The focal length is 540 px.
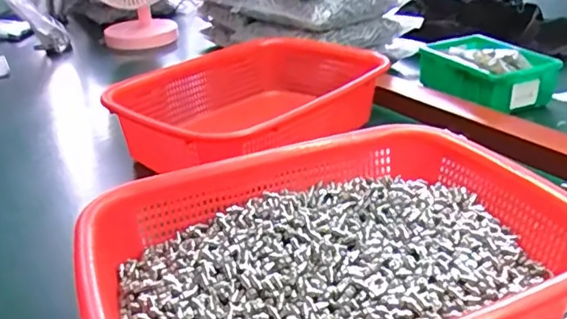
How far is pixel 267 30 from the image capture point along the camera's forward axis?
31.26 inches

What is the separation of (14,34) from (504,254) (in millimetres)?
1082

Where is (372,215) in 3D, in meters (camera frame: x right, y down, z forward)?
(0.065, 0.041, 0.392)

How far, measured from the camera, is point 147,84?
0.592 meters

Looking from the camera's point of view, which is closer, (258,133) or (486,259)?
(486,259)

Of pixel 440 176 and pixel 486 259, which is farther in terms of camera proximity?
pixel 440 176

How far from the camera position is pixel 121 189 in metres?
0.363

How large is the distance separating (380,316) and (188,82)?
413 millimetres

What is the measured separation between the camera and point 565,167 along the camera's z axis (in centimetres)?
49.1

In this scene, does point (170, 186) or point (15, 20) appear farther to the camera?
point (15, 20)

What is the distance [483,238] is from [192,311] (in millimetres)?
192

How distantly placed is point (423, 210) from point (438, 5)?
2.205ft

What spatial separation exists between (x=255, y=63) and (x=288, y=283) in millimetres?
419

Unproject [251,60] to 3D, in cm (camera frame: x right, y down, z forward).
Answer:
(-4.1, -12.6, 68.5)

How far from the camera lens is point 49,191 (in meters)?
0.501

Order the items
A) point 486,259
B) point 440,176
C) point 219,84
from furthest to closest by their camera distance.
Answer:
point 219,84
point 440,176
point 486,259

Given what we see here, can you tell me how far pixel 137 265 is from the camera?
1.159 feet

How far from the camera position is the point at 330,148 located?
42.5 cm

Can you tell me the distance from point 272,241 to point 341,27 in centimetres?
45.6

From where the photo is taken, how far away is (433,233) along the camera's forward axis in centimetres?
35.2

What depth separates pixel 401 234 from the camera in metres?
0.359

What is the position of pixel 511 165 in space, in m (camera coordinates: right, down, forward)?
(0.151, 0.004, 0.362)

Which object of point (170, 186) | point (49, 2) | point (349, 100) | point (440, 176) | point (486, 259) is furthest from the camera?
point (49, 2)
